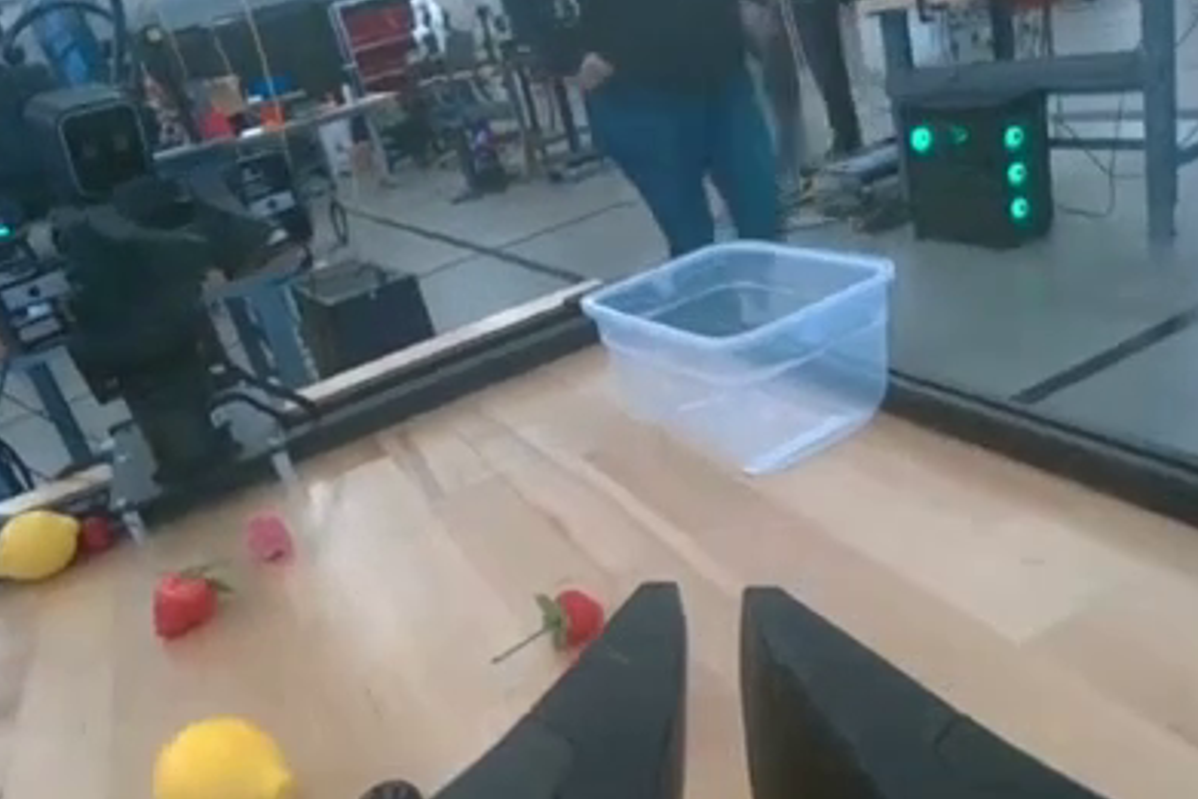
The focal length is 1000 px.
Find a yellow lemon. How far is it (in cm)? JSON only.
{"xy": [222, 782], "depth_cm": 37.4}
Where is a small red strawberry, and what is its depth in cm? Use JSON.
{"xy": [571, 613], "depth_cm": 45.7}
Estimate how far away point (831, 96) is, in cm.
388.9
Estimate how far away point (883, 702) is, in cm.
7.7
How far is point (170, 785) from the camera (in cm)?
37.4
